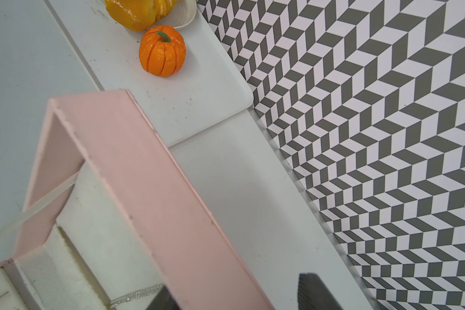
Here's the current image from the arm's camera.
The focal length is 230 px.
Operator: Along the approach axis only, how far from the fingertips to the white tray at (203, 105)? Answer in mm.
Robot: 354
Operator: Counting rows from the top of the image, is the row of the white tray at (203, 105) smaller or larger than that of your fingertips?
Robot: smaller
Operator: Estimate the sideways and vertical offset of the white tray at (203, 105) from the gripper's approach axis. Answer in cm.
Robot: 4.4 to the left / 4.1 down
